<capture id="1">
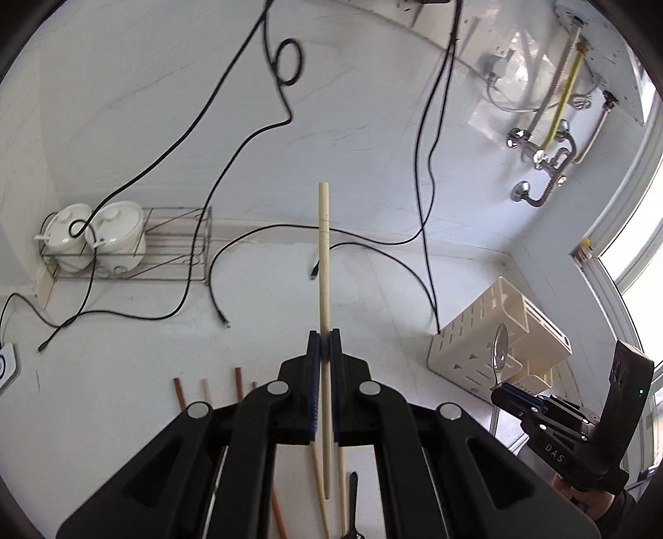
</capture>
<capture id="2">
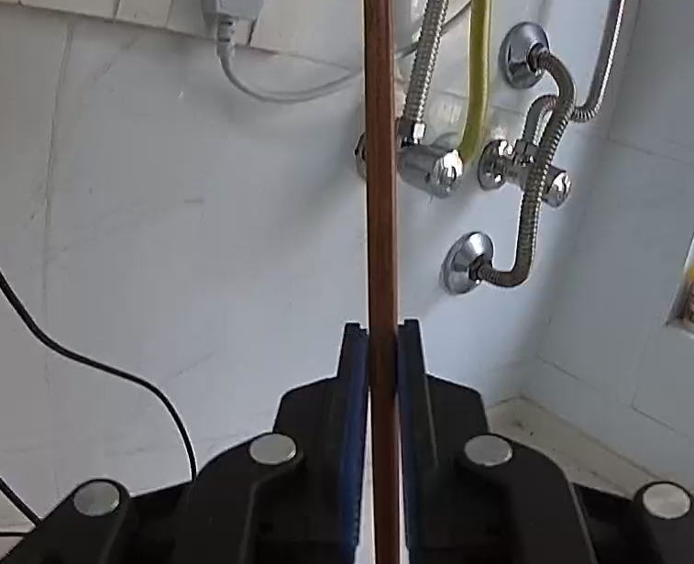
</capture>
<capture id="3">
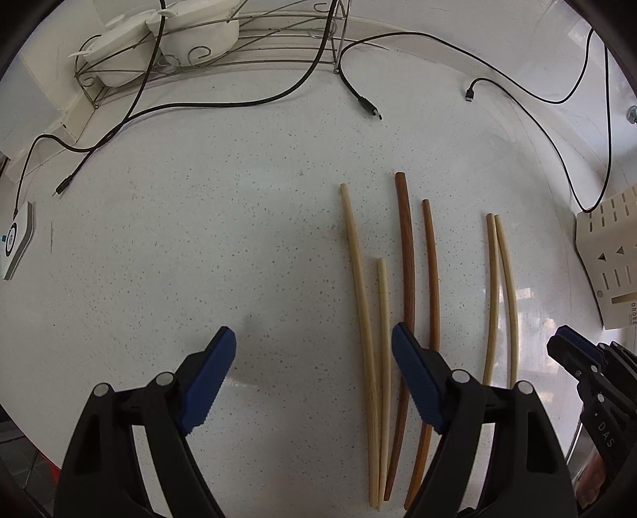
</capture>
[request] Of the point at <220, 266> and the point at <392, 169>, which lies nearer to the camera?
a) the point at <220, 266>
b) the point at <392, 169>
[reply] a)
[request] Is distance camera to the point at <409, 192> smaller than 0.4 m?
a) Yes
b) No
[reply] a)
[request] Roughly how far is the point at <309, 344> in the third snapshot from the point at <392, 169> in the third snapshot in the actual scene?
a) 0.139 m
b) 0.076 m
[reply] a)
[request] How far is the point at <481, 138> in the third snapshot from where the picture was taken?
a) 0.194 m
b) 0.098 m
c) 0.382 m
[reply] a)
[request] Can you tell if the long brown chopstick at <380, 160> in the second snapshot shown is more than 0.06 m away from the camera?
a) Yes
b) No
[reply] a)
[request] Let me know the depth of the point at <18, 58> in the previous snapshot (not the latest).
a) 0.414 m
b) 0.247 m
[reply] b)
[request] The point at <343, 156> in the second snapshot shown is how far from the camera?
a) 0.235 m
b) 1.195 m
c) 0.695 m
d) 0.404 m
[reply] d)
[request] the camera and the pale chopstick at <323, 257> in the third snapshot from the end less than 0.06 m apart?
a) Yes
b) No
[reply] b)
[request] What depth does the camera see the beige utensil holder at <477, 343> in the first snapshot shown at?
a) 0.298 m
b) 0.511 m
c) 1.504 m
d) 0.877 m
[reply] a)
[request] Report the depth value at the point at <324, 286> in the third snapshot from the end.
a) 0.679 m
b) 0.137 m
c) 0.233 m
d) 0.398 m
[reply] b)
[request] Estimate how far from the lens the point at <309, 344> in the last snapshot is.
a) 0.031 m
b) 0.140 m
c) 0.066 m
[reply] b)
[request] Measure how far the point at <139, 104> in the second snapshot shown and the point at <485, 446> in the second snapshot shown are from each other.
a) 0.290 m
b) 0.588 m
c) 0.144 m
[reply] a)
